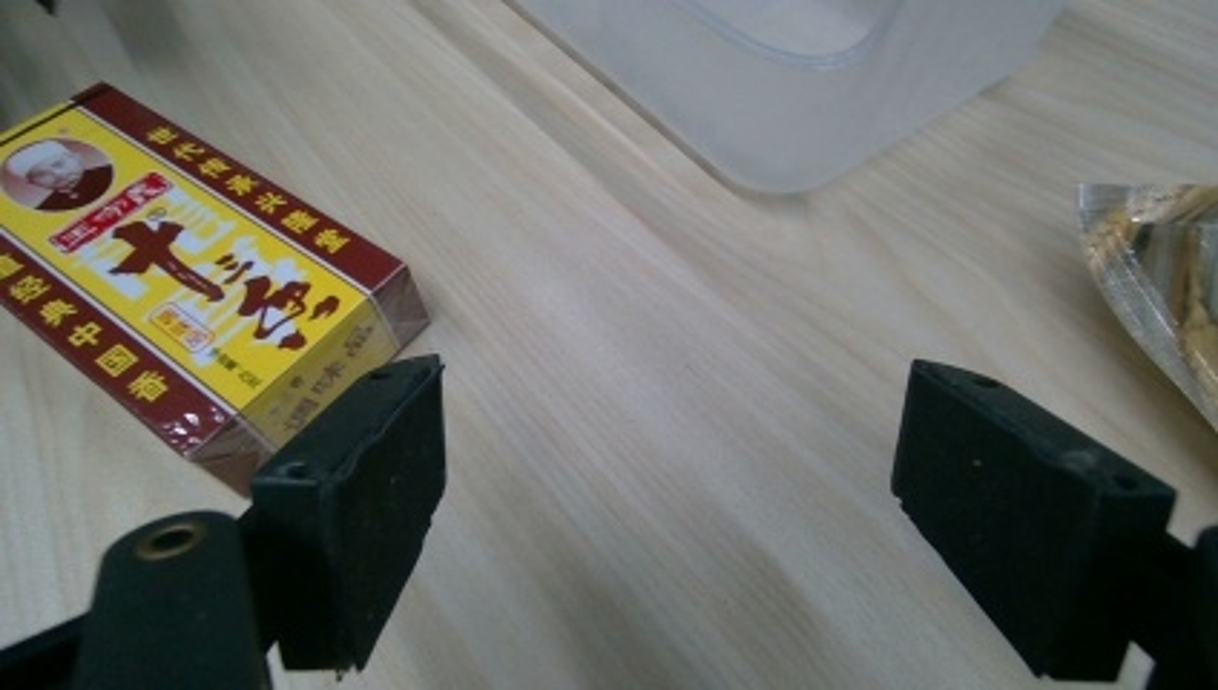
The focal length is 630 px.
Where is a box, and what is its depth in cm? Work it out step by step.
Position in the image: (216, 303)
Opposite edges: (89, 377), (259, 175)
Size in the image = √((259 - 89)² + (377 - 175)²) = 264 px
Actual size ≈ 5.9 cm
Distance from the camera = focal length · actual size / size in the image = 630 · 5.9 / 264 = 14.1 cm
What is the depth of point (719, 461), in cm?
14.2
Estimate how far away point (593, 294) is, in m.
0.17
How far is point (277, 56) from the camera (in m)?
0.23
